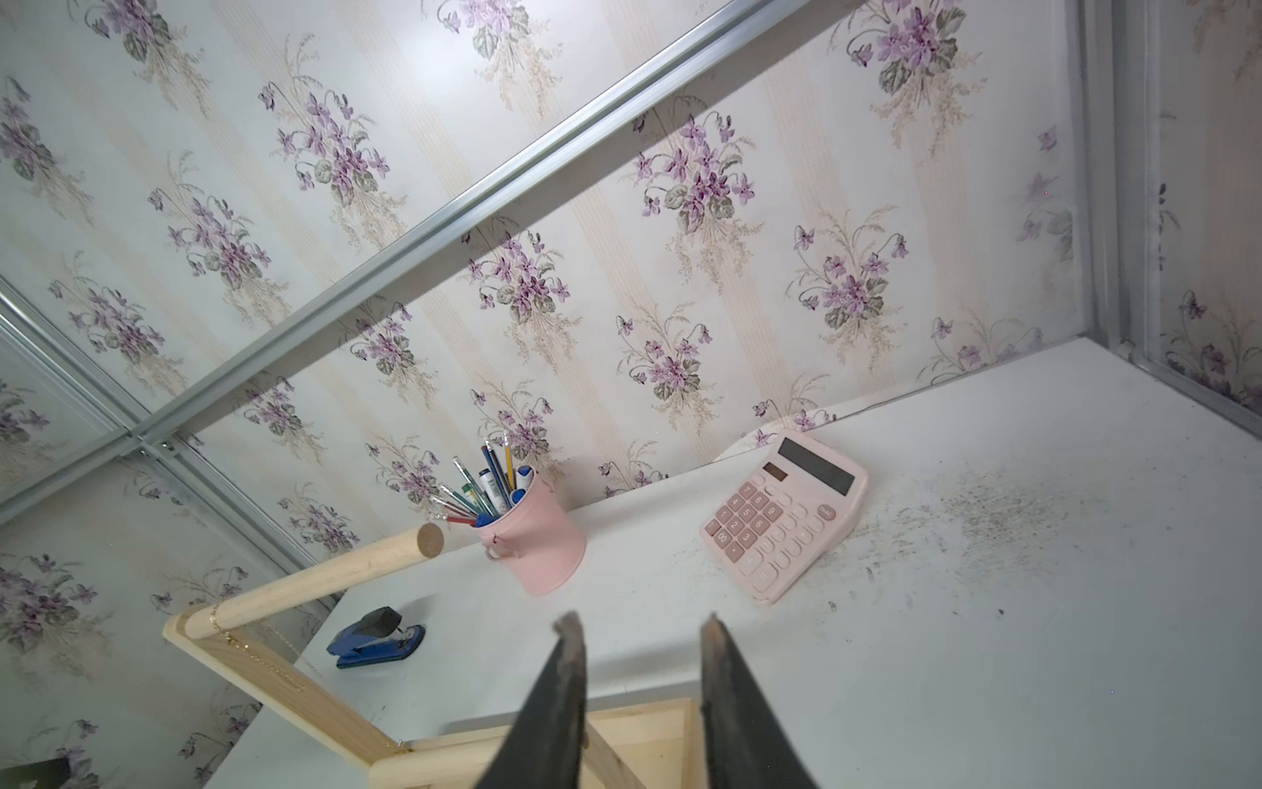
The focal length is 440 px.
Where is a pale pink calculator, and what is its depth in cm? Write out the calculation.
Location: (791, 511)
Edges: (734, 577), (842, 455)
Span in the image = √((842 - 734)² + (577 - 455)²) = 163 px
Physical span ≈ 14.6 cm
Depth = focal length × physical span / span in the image = 440 × 14.6 / 163 = 39.4 cm
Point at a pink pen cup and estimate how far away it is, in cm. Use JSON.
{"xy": [532, 540], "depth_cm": 50.4}
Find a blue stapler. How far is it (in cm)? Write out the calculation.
Location: (370, 642)
Edges: (362, 616), (388, 661)
Span in the image = √((388 - 362)² + (661 - 616)²) = 52 px
Physical span ≈ 6.3 cm
Depth = focal length × physical span / span in the image = 440 × 6.3 / 52 = 53.3 cm
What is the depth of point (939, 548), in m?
0.349
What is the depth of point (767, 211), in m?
0.478
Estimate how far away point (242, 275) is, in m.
0.565
